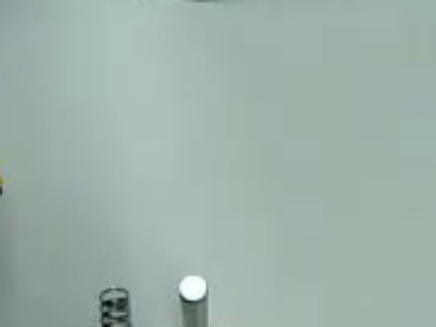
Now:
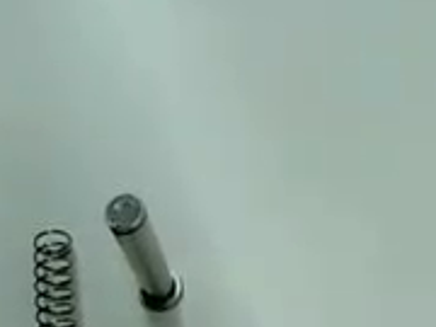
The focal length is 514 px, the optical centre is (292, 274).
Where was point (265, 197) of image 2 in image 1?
[278, 275]
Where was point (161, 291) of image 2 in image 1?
out of view
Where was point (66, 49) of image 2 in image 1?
[116, 130]
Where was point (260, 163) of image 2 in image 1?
[275, 248]
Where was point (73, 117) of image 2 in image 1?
[125, 193]
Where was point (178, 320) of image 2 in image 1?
out of view
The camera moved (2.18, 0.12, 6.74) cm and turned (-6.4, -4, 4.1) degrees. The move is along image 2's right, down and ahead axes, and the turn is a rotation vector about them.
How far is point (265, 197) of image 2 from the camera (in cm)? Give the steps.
Match in image 1: (278, 275)
Lens distortion: small
Without the rotation = (278, 275) rotated by (6.4, 4, -4.1) degrees = (312, 217)
Shift in x = 312 - 265 = 47 px
Pixels from centre = 312 - 292 = 20 px
Depth = (focal length * move right - pixels from centre * move ahead) / shift = (514 * 2.18 - 20 * 6.74) / 47 = (1120.52 - 134.8) / 47 = 985.72 / 47 = 21.0 cm
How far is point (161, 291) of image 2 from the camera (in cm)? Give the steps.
Match in image 1: out of view, so can't triangulate
Depth: about 17.7 cm
